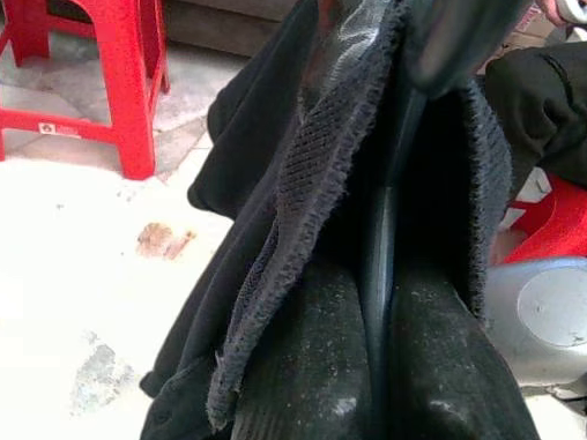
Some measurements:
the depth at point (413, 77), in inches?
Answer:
Approx. 2.4 inches
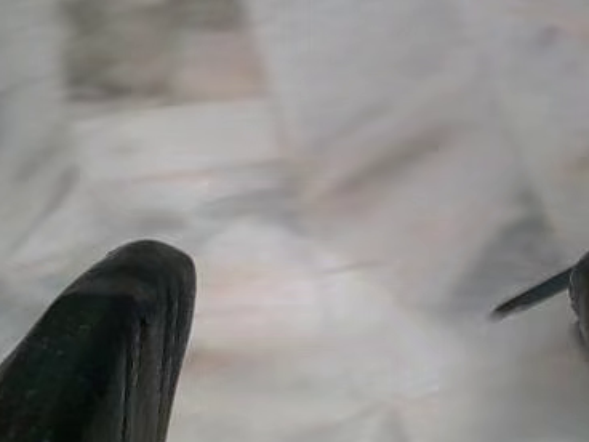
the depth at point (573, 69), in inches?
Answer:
Approx. 36.4 inches
